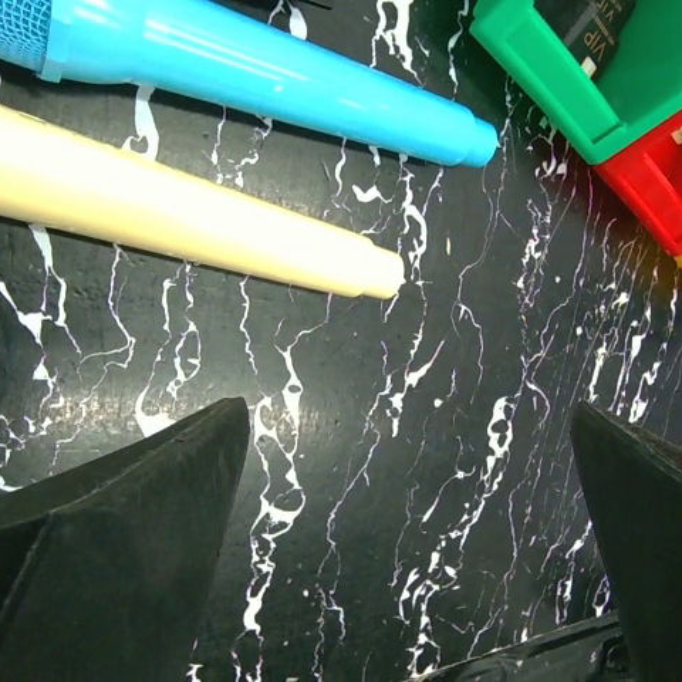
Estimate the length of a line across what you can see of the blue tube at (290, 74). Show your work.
Actual size ≈ 18.2 cm
Edge pixels: (50, 24), (470, 113)
Apparent size = sqrt((470 - 50)^2 + (113 - 24)^2) = 429 px
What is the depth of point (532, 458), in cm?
41.1
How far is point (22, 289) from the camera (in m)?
0.21
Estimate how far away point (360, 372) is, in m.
0.31
